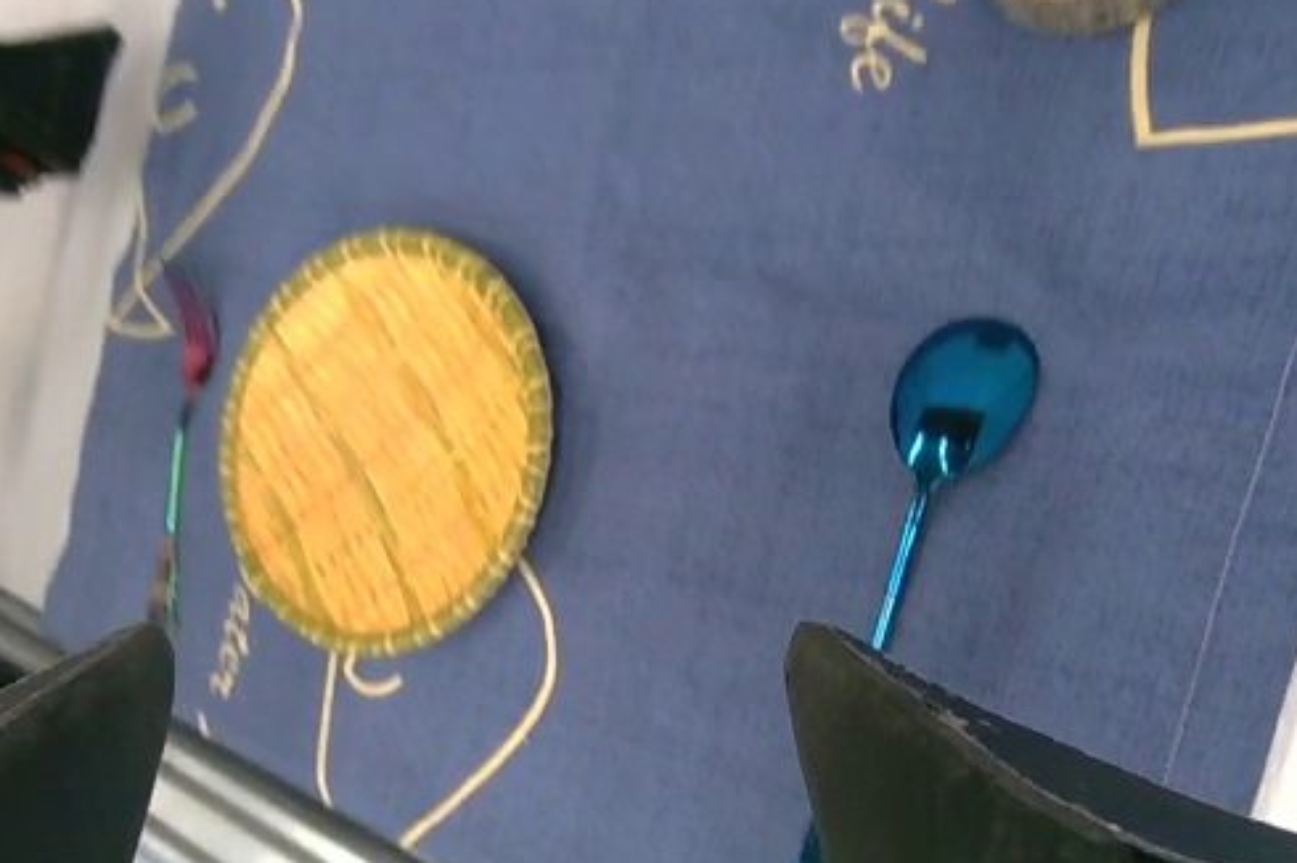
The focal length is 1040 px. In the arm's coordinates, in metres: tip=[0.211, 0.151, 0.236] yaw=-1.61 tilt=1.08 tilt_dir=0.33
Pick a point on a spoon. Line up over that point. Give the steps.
Spoon: pixel (964, 387)
Where the gripper would land: (867, 622)
Offset right in the picture ≈ 0.033 m
Offset up in the picture ≈ 0.072 m
Picture right, in the arm's axes = (cos(yaw), sin(yaw)) = (cos(-1.61), sin(-1.61)) = (-0.039, -0.999)
Picture up, in the arm's axes = (-sin(yaw), cos(yaw)) = (0.999, -0.039)
Move = offset right * picture right + offset up * picture up = 0.033 * (-0.039, -0.999) + 0.072 * (0.999, -0.039) = (0.071, -0.036) m
Goal = tip + move = (0.211, 0.151) + (0.071, -0.036) = (0.282, 0.115) m
Distance to move = sqrt(0.071^2 + (-0.036)^2) = 0.080 m
Lined up already (within 0.02 m)? 0.080 >= 0.02, so no
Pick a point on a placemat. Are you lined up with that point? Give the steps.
Placemat: pixel (710, 96)
Where the gripper would land: (867, 622)
Offset right in the picture ≈ -0.051 m
Offset up in the picture ≈ 0.191 m
Picture right, in the arm's axes = (cos(yaw), sin(yaw)) = (cos(-1.61), sin(-1.61)) = (-0.039, -0.999)
Picture up, in the arm's axes = (-sin(yaw), cos(yaw)) = (0.999, -0.039)
Move = offset right * picture right + offset up * picture up = -0.051 * (-0.039, -0.999) + 0.191 * (0.999, -0.039) = (0.193, 0.043) m
Goal = tip + move = (0.211, 0.151) + (0.193, 0.043) = (0.404, 0.194) m
Distance to move = sqrt(0.193^2 + 0.043^2) = 0.198 m
Lined up (within 0.02 m)? 0.198 >= 0.02, so no
